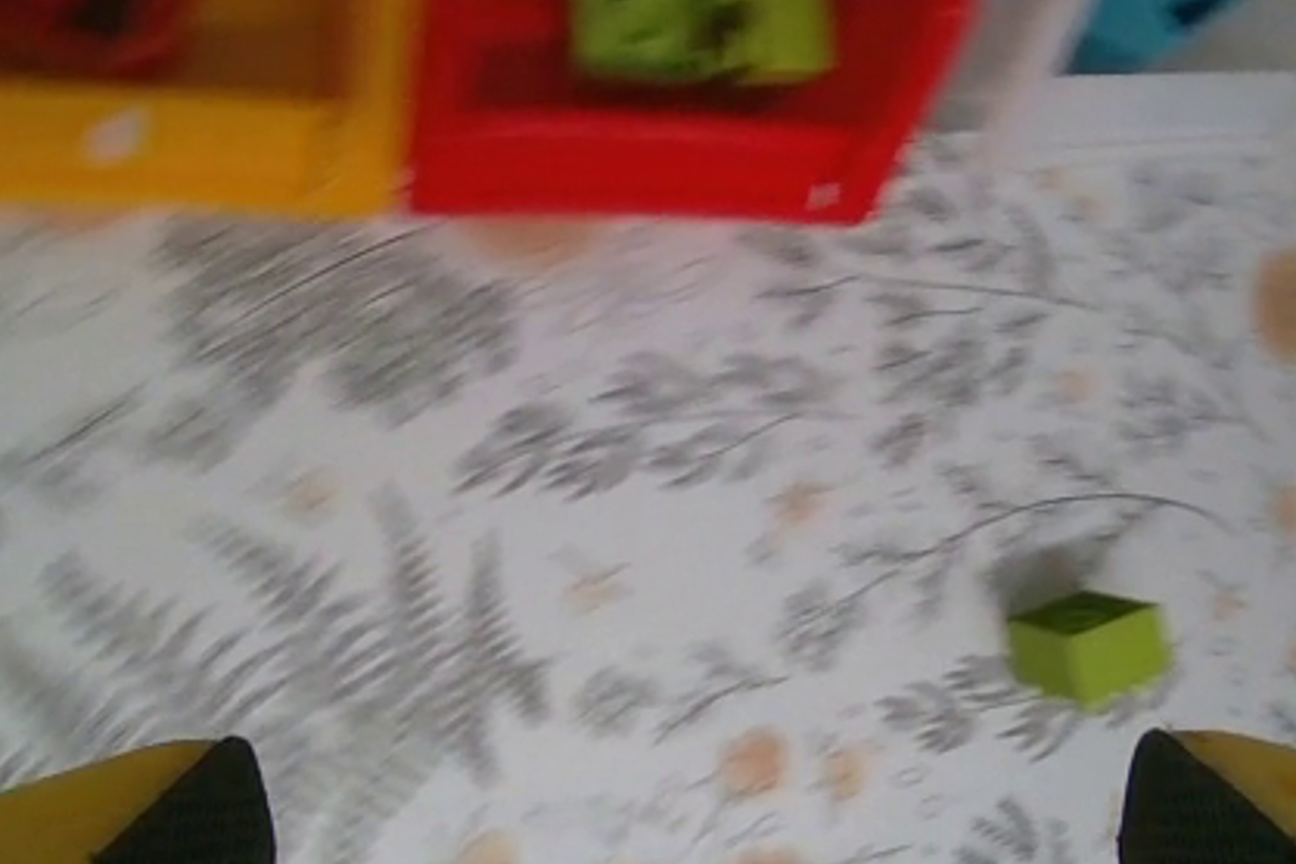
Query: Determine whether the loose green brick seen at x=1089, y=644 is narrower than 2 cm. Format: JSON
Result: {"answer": false}
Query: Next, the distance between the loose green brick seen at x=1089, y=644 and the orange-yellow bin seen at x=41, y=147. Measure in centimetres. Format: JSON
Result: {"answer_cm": 28.0}
